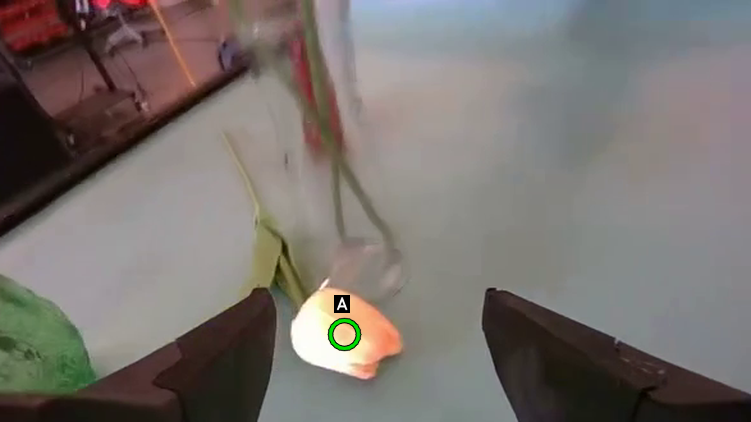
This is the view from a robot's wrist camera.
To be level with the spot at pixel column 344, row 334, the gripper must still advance 56 millimetres.
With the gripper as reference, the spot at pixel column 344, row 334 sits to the left.
